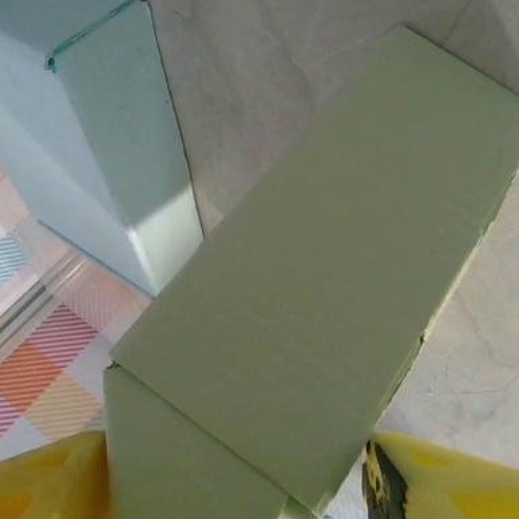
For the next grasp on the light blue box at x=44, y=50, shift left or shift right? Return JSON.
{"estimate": "left"}
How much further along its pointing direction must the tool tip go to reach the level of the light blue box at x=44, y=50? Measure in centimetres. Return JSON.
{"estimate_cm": 10.1}
